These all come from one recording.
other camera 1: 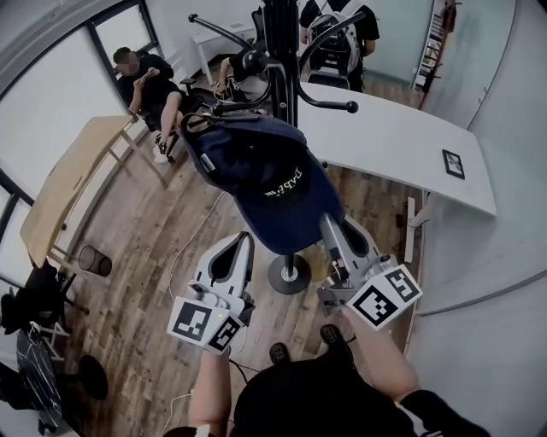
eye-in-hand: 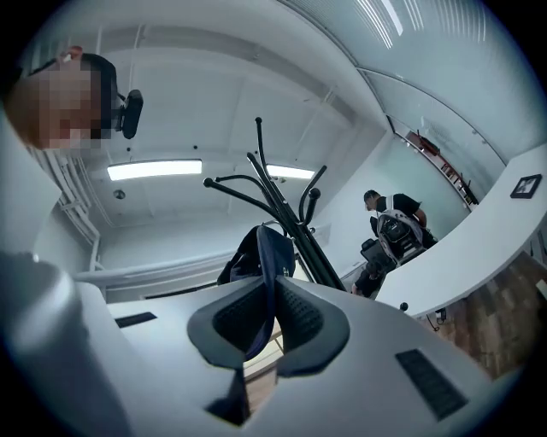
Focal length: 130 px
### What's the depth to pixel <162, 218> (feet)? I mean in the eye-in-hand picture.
7.0

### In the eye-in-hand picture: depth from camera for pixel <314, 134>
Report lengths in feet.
8.2

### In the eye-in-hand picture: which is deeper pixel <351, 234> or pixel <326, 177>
pixel <326, 177>

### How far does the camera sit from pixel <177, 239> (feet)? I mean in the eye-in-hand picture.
6.7

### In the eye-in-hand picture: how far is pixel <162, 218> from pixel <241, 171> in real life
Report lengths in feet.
6.2

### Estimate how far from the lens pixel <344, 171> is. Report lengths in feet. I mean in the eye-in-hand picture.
10.0

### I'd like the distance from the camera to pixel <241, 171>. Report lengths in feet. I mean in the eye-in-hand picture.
7.8

